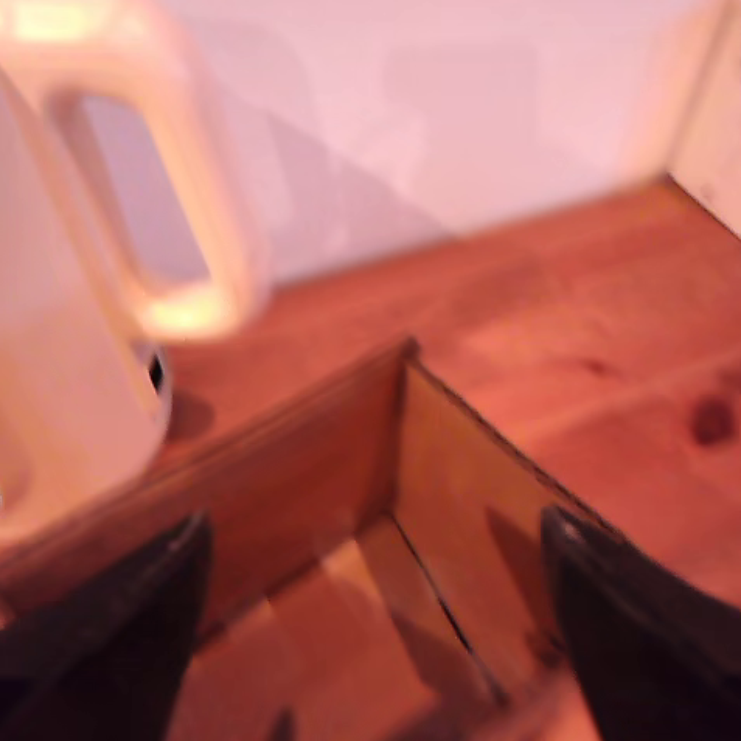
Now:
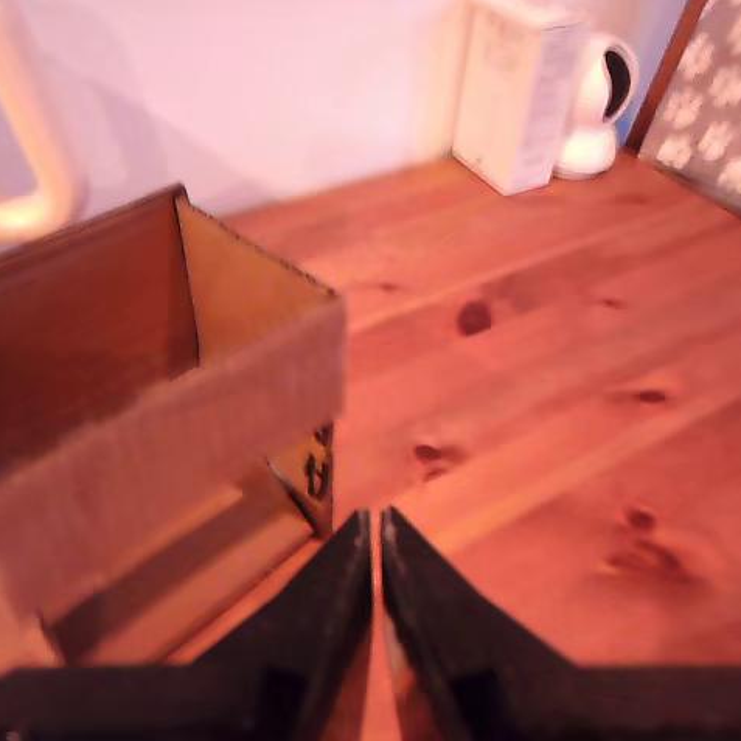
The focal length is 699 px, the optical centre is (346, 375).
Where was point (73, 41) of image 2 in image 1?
[249, 67]
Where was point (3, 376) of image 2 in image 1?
hidden
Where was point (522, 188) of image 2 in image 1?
out of view
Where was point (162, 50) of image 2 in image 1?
[350, 73]
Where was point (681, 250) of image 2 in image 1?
out of view
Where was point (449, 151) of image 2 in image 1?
[667, 173]
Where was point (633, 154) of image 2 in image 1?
out of view
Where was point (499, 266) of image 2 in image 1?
[738, 344]
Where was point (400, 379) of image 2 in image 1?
[619, 509]
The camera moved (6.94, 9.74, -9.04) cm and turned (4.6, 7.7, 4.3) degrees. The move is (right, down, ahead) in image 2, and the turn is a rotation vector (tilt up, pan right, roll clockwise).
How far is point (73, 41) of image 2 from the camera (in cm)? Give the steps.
Match in image 1: (249, 67)
Lens distortion: small
Without the rotation = (249, 67) rotated by (-4.6, -7.7, -4.3) degrees = (135, 135)
Disparity in y = 135 − 41 = 94 px
Pixels from centre = 135 − 375 = -240 px
Depth = (focal length × move down − pixels from centre × move ahead) / disparity = (699 × 9.74 − (-240) × (-9.04)) / 94 = (6808.26 − 2169.6) / 94 = 4638.66 / 94 = 49.3 cm
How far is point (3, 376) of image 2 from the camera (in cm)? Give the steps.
Match in image 1: hidden, so can't triangulate
Depth ≈ 32.6 cm
